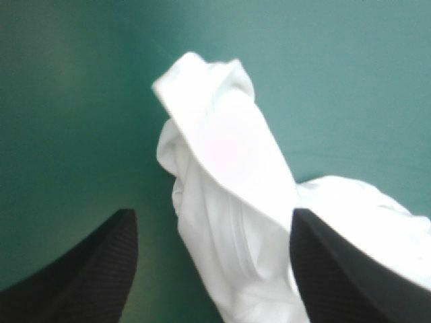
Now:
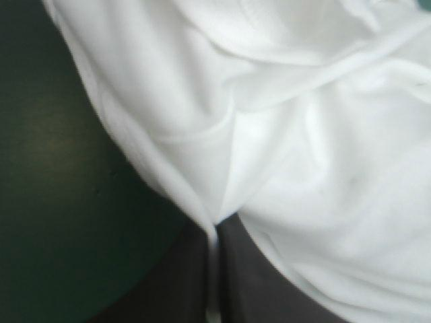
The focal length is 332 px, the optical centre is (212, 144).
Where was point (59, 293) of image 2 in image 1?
out of view
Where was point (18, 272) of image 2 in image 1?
out of view
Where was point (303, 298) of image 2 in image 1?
on the gripper
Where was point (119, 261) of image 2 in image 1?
out of view
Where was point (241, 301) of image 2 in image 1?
on the gripper
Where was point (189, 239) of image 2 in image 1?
on the gripper
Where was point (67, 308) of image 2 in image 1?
out of view
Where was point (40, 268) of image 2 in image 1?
out of view
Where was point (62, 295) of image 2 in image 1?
out of view
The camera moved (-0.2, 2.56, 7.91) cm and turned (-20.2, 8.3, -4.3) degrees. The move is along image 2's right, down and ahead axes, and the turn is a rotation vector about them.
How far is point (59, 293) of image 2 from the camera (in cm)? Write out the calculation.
Match in image 1: out of view, so can't triangulate
Depth ≈ 18.3 cm
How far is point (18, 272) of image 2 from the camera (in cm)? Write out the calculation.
Match in image 1: out of view, so can't triangulate
Depth ≈ 17.8 cm
